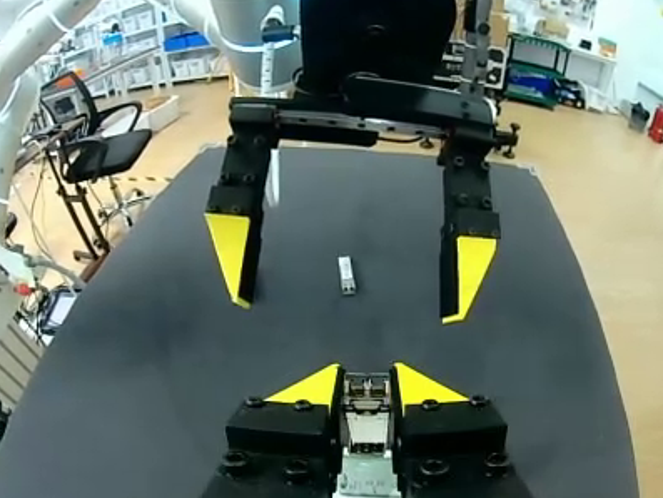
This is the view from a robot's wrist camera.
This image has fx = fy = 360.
The camera is separated from the spot at (x=600, y=162) by 207 cm.
Judging by eye, the optical module at (x=364, y=420) is 11 cm from the camera.
The distance from the camera to the spot at (x=516, y=72) is 287 cm.
The Euclidean distance from the optical module at (x=364, y=420) to the spot at (x=531, y=316) measures 32 cm.
The picture puts the spot at (x=453, y=363) at a depth of 32 cm.
Along the camera's viewing axis, the spot at (x=359, y=50) is 14 cm out.
The camera sees the spot at (x=523, y=47) at a depth of 295 cm.
